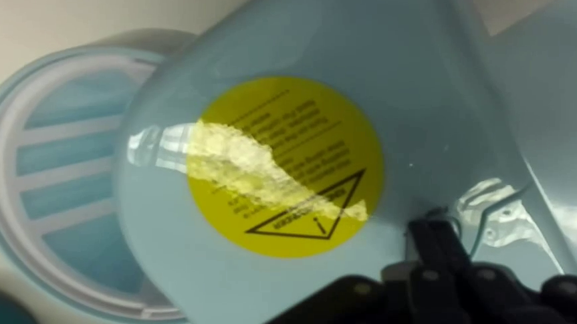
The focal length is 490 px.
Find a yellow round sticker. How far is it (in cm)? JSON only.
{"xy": [285, 164], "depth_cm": 16.0}
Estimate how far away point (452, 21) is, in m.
0.145
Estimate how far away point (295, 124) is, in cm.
15.4
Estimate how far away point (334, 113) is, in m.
0.153
